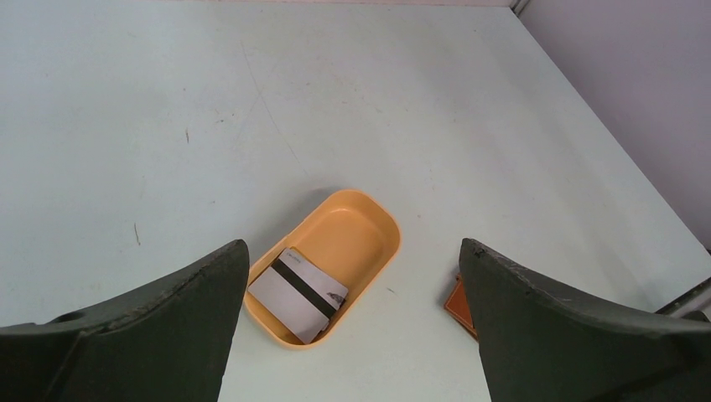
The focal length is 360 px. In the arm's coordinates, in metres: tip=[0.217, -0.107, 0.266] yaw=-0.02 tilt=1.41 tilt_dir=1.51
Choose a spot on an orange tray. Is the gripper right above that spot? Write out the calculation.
Orange tray: pixel (346, 236)
Spot straight below the gripper: (287, 341)
Gap right in the picture ≈ 0.061 m
Gap up in the picture ≈ 0.125 m
Picture right, in the arm's axes = (cos(yaw), sin(yaw)) = (cos(-0.02), sin(-0.02)) = (1.000, -0.020)
Picture up, in the arm's axes = (-sin(yaw), cos(yaw)) = (0.020, 1.000)
Move = gap right × picture right + gap up × picture up = 0.061 × (1.000, -0.020) + 0.125 × (0.020, 1.000) = (0.064, 0.124) m
New position = tip + move = (0.217, -0.107) + (0.064, 0.124) = (0.281, 0.017) m
Distance to move = √(0.064² + 0.124²) = 0.140 m
Lined up (within 0.02 m)? 0.140 ≥ 0.02, so no
